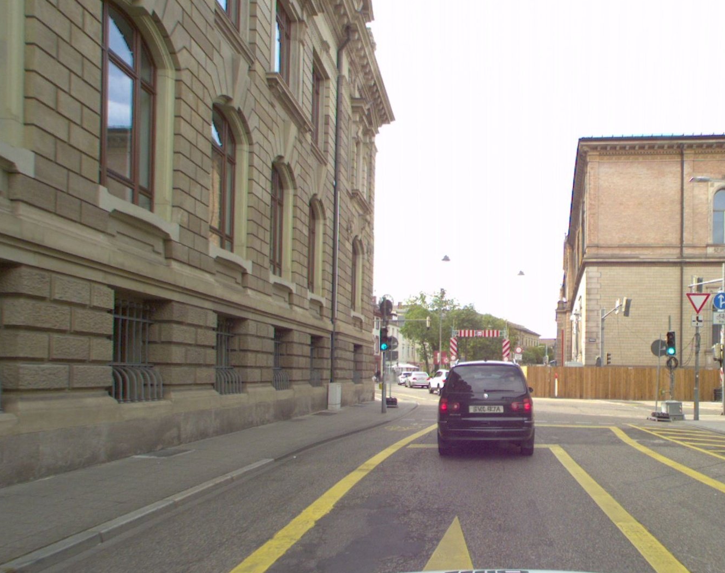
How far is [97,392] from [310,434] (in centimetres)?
490

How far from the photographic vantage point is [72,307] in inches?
335

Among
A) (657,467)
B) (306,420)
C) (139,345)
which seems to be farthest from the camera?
(306,420)

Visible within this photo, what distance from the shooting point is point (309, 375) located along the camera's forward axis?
18.4m

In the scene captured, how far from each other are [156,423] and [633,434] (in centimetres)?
1034

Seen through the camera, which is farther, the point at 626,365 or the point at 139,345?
the point at 626,365

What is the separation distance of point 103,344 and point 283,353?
8281 millimetres

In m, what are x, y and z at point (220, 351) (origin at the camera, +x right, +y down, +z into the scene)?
(-3.27, 1.61, 13.67)

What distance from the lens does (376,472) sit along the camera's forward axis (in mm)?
7831

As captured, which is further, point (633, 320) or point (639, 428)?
point (633, 320)

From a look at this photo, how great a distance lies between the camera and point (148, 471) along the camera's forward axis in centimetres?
808

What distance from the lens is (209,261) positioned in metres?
12.4

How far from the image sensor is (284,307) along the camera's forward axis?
54.5 feet

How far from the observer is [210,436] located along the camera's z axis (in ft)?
38.2

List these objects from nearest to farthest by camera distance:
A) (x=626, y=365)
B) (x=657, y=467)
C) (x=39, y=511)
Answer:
(x=39, y=511) → (x=657, y=467) → (x=626, y=365)

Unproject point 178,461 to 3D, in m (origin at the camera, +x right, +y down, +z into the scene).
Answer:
(-2.82, 2.77, 8.87)

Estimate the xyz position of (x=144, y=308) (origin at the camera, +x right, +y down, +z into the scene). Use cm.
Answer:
(-375, 47, 1061)

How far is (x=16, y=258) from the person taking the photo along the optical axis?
7.67 m

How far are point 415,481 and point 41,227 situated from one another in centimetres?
577

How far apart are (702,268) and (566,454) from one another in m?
32.3

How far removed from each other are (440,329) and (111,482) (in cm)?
5884

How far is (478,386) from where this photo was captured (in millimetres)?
8631

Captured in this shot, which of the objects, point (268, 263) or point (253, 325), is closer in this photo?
point (253, 325)
